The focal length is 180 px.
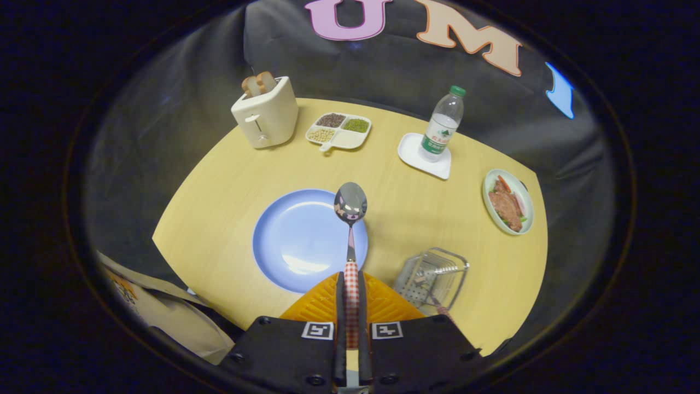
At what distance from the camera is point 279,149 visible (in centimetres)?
43.5

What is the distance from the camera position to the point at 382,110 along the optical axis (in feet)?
1.72

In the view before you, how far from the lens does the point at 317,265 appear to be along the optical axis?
28.9cm

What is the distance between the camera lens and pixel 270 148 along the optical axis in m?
0.44

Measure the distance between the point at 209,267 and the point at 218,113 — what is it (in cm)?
81.0

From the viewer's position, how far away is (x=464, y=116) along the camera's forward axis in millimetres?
438

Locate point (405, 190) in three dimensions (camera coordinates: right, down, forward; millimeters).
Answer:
(109, -33, 367)

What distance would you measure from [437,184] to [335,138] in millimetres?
281

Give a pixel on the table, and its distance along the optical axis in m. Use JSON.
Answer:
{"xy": [229, 175], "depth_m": 0.399}

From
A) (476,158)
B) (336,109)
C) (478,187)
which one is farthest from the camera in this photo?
(336,109)

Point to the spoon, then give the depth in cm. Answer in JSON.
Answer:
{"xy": [350, 203], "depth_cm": 19.5}

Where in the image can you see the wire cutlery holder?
[435, 273]

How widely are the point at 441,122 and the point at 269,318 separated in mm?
408

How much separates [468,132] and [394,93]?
0.989 ft

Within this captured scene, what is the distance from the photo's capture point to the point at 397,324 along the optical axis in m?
0.06

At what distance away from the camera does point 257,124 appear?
344mm

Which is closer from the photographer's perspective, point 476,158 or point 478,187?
point 478,187

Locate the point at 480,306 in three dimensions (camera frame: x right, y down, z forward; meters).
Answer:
(0.253, 0.234, 0.229)

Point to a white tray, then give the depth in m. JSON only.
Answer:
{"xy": [420, 163], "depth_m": 0.402}

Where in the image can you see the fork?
(434, 300)

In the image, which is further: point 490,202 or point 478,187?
point 478,187

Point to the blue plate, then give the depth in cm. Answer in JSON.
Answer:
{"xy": [295, 241], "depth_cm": 31.0}

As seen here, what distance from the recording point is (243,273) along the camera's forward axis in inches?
11.11
